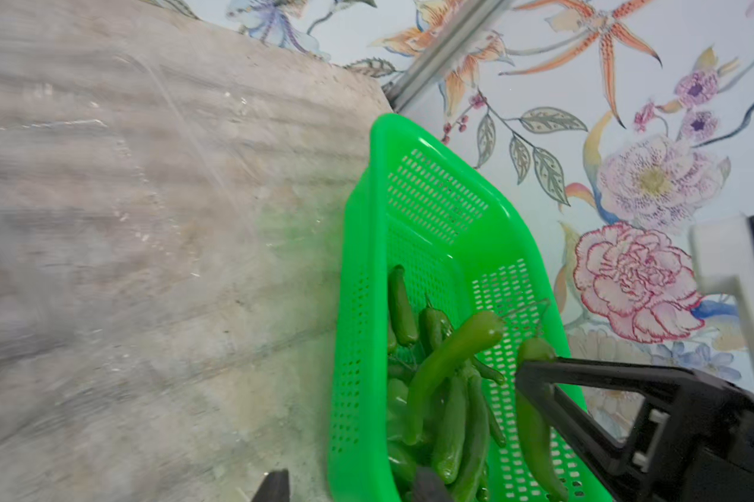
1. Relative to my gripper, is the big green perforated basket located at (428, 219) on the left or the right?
right
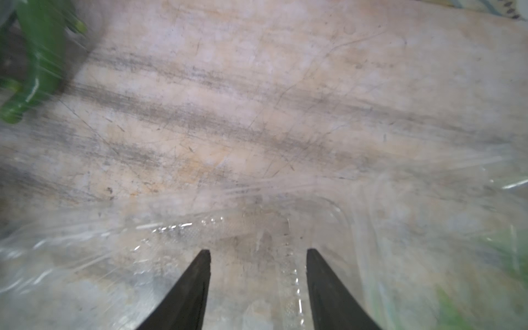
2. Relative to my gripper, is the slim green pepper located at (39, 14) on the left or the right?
left
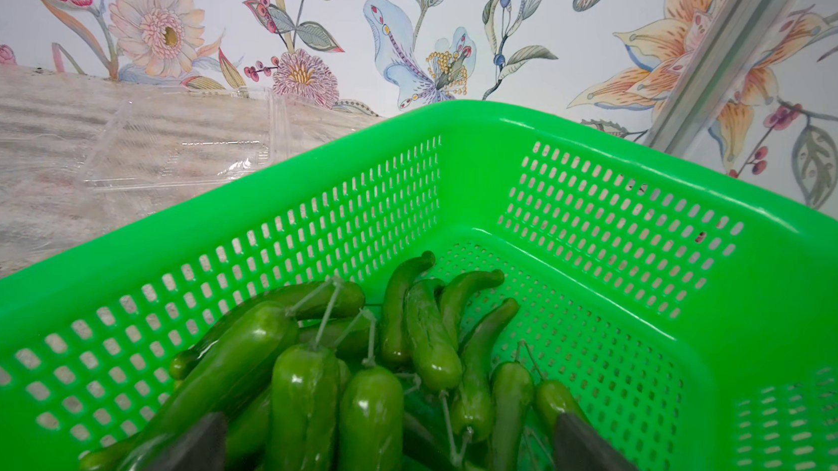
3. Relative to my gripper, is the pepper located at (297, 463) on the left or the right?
left
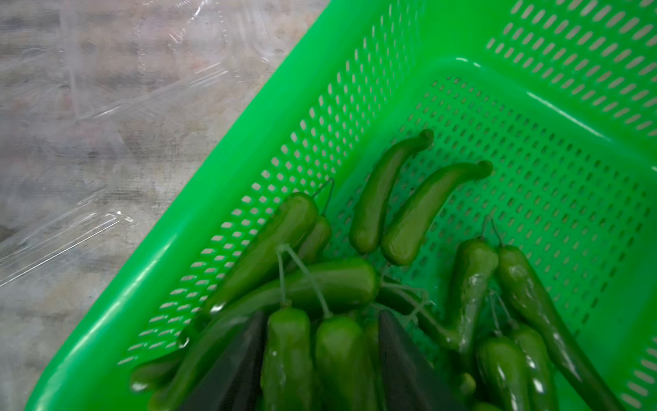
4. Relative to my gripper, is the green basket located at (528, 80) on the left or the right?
right
